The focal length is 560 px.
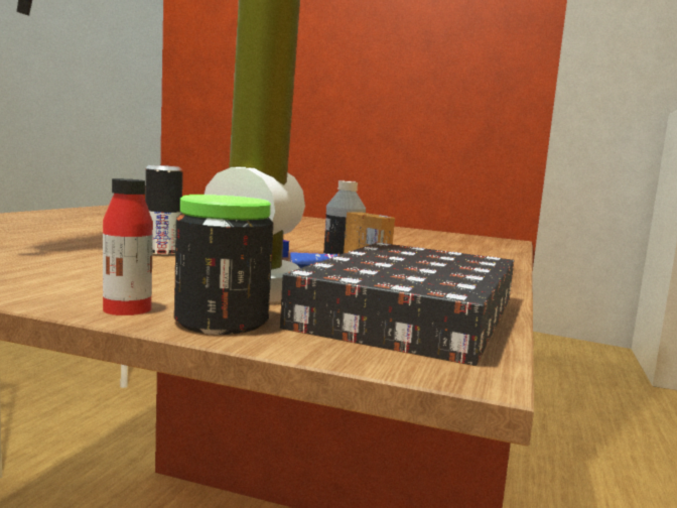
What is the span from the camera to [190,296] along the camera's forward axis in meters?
0.512

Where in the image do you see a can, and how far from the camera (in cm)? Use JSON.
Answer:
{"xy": [163, 205], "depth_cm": 84.8}

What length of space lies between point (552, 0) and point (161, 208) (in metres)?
1.027

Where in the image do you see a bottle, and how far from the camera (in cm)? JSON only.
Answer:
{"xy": [127, 250], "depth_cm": 54.7}

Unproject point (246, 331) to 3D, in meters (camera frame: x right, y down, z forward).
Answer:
(-0.085, 0.072, 0.528)

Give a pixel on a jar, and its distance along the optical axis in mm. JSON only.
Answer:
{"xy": [223, 263], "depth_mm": 502}

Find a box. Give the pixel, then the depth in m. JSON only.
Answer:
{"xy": [401, 299], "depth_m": 0.495}

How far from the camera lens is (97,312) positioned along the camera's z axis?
1.841ft

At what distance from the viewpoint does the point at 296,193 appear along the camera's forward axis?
2.193ft

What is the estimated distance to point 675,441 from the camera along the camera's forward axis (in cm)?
226.9

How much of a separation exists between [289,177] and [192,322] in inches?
9.12

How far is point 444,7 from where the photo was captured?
1.374 m

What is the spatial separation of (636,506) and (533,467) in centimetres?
34.7

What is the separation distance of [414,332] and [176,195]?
1.648ft

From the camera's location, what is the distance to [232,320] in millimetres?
513

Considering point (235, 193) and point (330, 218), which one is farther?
point (330, 218)

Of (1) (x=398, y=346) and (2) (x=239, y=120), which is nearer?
(1) (x=398, y=346)

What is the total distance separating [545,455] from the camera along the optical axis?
2.106 metres

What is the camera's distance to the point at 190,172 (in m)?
1.669

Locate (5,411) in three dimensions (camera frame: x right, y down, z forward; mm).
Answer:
(-1269, 603, 2221)

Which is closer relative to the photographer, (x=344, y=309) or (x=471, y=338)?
(x=471, y=338)
